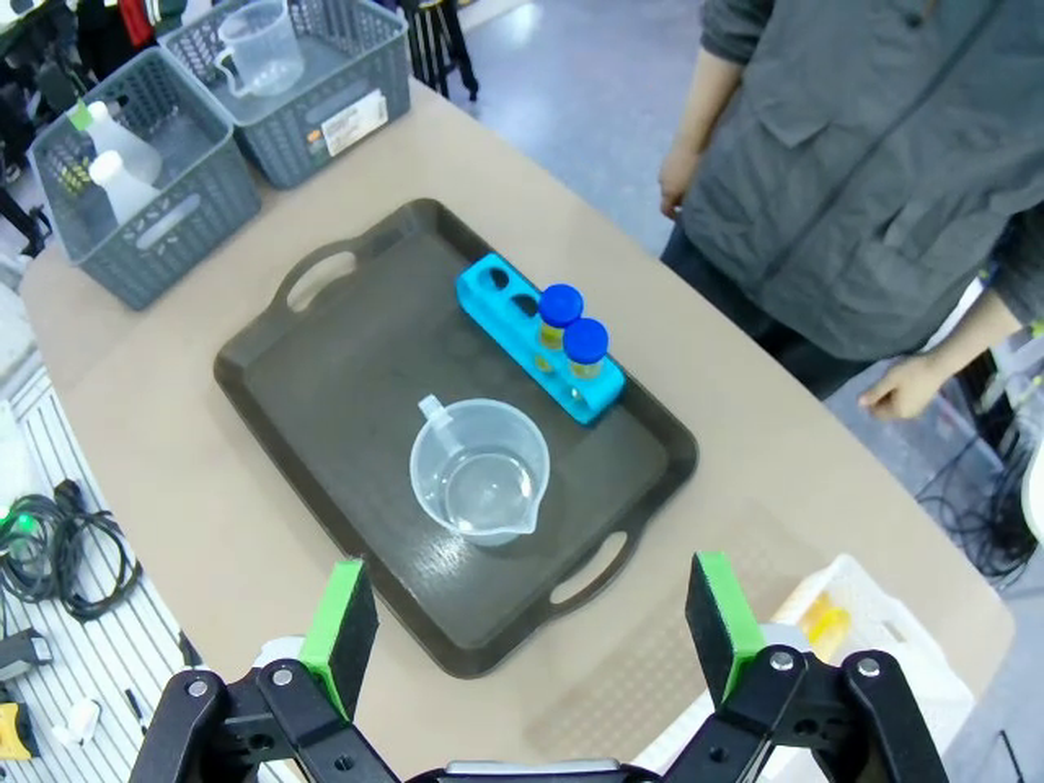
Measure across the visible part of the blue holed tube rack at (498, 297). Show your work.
Physical size: about 17.6 cm
Edge pixels: (469, 265), (609, 405)
Apparent size = sqrt((609 - 469)^2 + (405 - 265)^2) = 198 px
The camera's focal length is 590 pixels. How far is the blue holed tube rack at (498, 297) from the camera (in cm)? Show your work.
Depth = focal length * physical size / apparent size = 590 * 17.6 / 198 = 52.4 cm
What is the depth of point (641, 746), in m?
0.44
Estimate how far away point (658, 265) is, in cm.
59.2
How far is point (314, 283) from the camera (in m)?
0.58
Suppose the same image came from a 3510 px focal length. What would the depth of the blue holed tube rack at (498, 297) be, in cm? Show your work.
Depth = focal length * physical size / apparent size = 3510 * 17.6 / 198 = 312.0 cm
